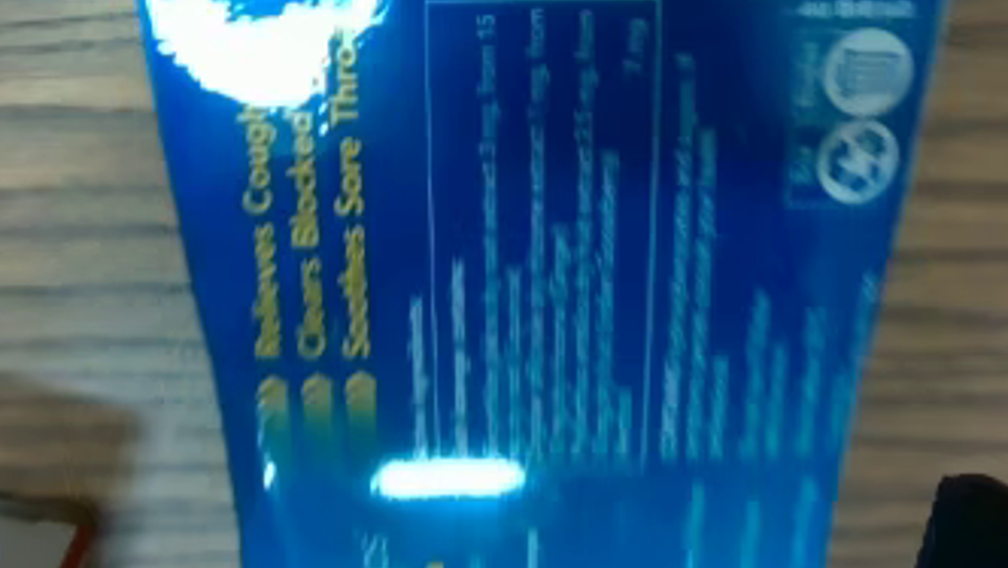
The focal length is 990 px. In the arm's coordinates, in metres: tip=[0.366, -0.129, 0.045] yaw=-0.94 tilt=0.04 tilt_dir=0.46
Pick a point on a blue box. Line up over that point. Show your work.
Blue box: pixel (541, 144)
Spot straight below the gripper: (438, 420)
Error right in the image ≈ 0.010 m
Error up in the image ≈ 0.032 m
Image right, in the arm's axes = (cos(yaw), sin(yaw)) = (cos(-0.94), sin(-0.94)) = (0.590, -0.808)
Image up, in the arm's axes = (-sin(yaw), cos(yaw)) = (0.808, 0.590)
Move = error right × image right + error up × image up = 0.010 × (0.590, -0.808) + 0.032 × (0.808, 0.590) = (0.032, 0.011) m
Target = tip + move = (0.366, -0.129) + (0.032, 0.011) = (0.398, -0.118) m
Distance to move = √(0.032² + 0.011²) = 0.034 m
Lined up before the move (within 0.02 m)? 0.034 ≥ 0.02, so no
